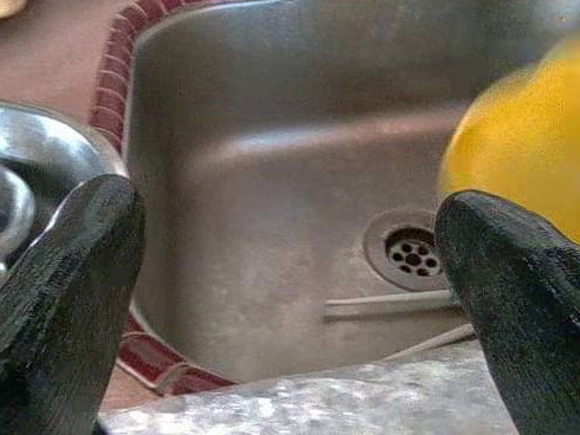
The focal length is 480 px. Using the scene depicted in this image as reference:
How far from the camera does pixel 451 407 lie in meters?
0.111

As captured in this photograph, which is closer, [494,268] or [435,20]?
[494,268]

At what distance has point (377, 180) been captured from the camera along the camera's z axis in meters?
0.437

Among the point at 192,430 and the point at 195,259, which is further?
the point at 195,259

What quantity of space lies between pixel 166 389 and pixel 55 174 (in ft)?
0.327

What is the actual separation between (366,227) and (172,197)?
0.528 ft

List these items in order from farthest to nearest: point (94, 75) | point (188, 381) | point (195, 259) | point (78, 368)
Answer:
point (195, 259) → point (94, 75) → point (188, 381) → point (78, 368)

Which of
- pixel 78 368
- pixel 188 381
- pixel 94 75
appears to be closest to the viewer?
pixel 78 368

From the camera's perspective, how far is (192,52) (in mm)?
360

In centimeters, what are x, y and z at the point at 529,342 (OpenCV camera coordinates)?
(3.6, 1.9, 7.5)

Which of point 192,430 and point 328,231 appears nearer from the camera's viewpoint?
point 192,430

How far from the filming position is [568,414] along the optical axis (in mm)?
68

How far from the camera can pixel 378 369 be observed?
9.4 cm

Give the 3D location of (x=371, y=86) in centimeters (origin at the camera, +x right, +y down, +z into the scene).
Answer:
(7.4, -12.1, 43.8)

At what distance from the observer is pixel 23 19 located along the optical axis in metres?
0.312

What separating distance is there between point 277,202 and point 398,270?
11.5 cm

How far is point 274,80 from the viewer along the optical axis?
0.411 m

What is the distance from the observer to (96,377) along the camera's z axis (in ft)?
0.252

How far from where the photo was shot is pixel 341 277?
36.9 cm

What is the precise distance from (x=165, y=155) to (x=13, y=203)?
0.628ft

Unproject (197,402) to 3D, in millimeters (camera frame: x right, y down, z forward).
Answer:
(-21, 42, 110)

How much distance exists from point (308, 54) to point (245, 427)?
1.176 ft

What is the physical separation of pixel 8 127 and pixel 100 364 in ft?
0.475
